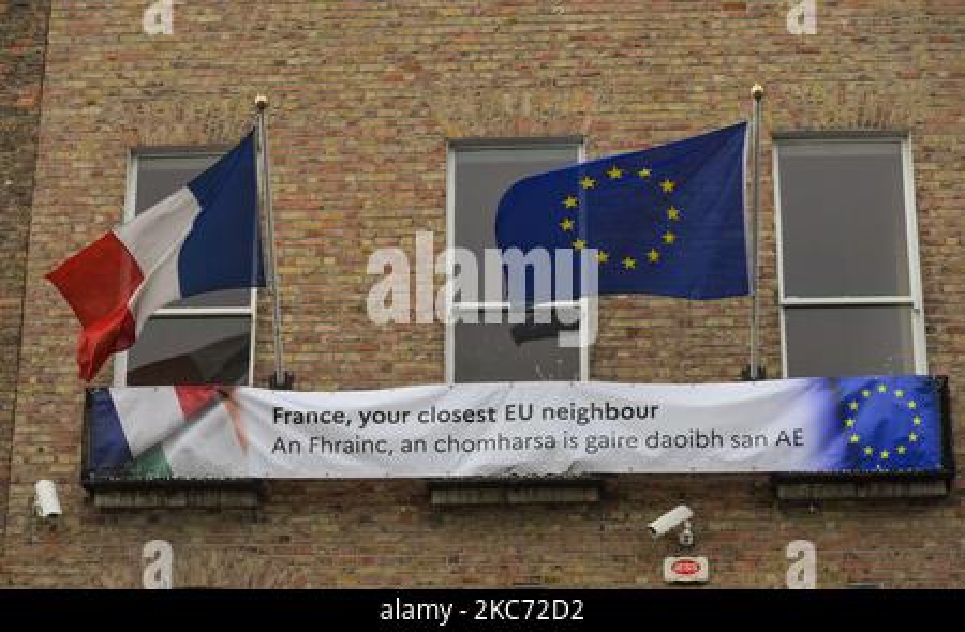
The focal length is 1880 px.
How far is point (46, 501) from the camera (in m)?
13.51
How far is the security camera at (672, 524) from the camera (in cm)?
1311.7
